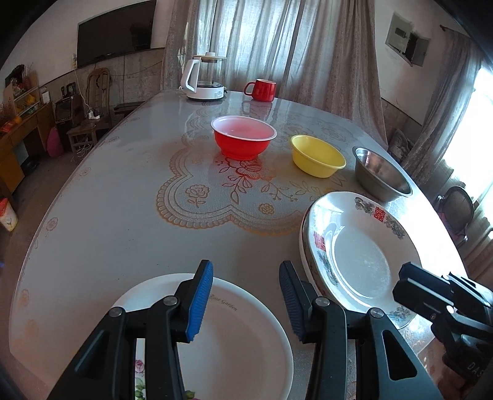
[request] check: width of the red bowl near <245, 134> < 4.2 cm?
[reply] no
